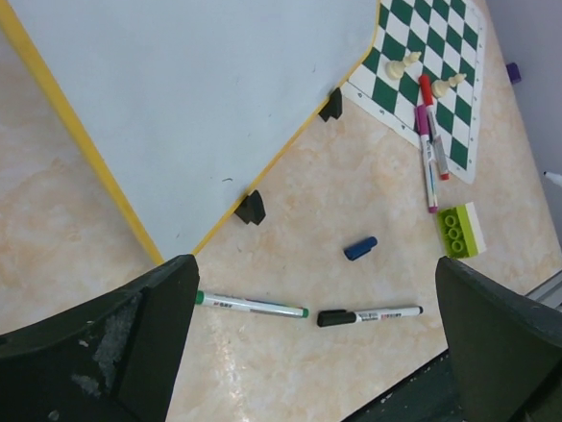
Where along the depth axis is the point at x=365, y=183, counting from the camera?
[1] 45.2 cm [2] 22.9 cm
[1]
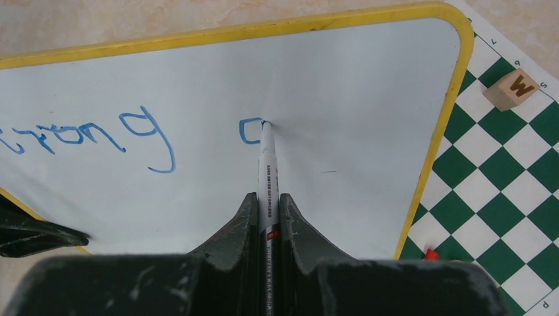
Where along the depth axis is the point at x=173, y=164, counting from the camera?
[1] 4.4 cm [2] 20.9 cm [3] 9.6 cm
[2]
